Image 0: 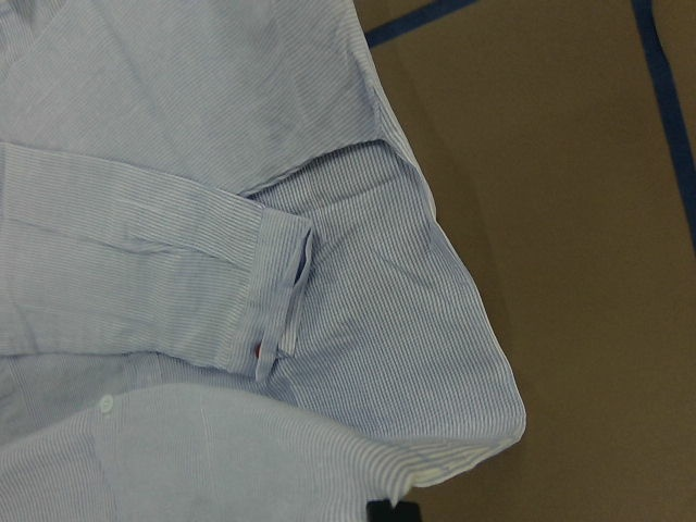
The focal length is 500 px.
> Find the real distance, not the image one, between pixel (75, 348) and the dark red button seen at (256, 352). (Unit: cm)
16.9 cm
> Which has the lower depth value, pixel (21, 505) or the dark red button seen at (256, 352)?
pixel (21, 505)
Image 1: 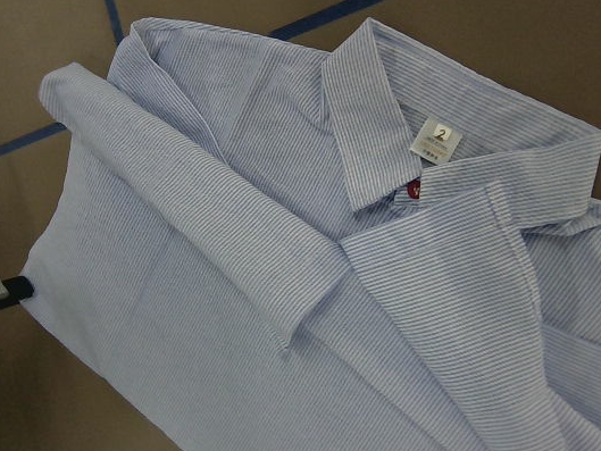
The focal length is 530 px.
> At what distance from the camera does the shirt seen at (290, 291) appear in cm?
34.3 cm
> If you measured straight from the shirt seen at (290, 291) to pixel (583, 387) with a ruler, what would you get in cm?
18.4 cm
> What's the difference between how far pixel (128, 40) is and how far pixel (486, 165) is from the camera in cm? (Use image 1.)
10.4 cm
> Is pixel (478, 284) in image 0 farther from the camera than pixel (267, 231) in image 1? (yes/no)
no
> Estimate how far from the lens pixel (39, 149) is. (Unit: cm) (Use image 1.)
50.3 cm
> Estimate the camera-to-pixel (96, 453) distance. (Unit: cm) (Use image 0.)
28.5 cm
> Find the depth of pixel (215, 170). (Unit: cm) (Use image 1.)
37.3 cm
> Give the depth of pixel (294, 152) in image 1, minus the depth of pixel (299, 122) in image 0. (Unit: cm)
5.3 cm
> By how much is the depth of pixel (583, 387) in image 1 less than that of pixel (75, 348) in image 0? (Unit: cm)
11.4 cm
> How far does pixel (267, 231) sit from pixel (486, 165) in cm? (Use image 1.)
14.6 cm
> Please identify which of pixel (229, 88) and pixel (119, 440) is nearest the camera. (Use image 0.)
pixel (119, 440)
